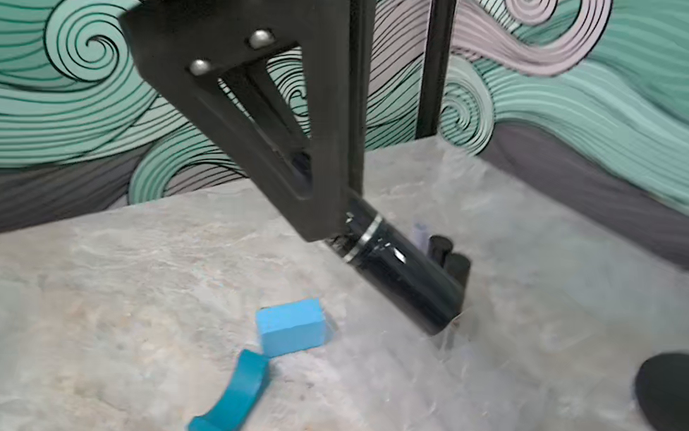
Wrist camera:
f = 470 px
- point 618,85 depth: 610 mm
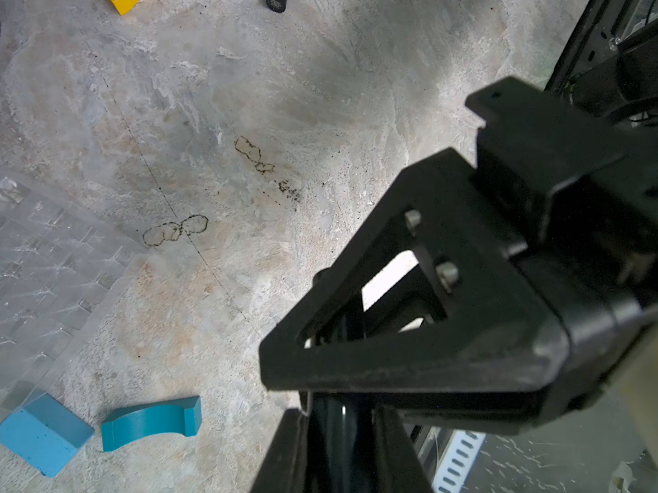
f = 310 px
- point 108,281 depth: 295 mm
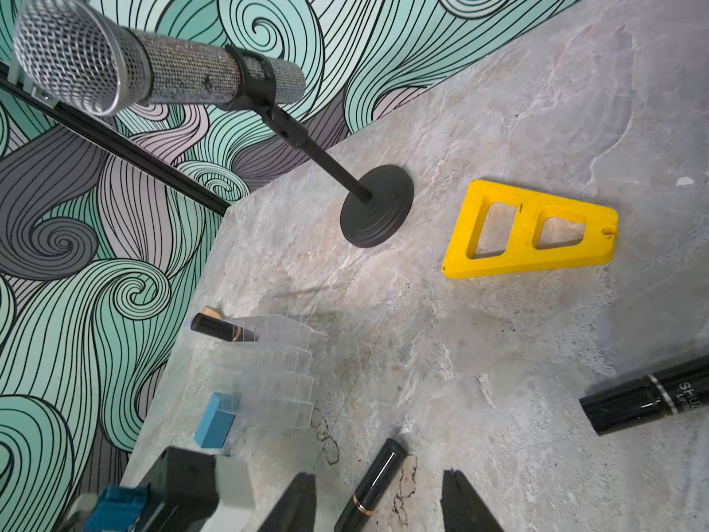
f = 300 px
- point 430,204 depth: 298 mm
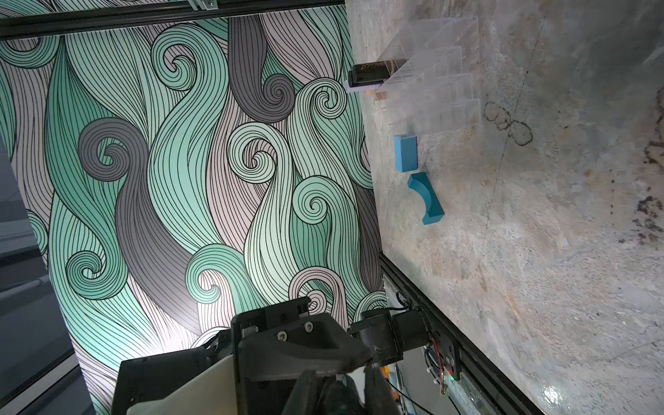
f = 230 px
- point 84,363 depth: 662 mm
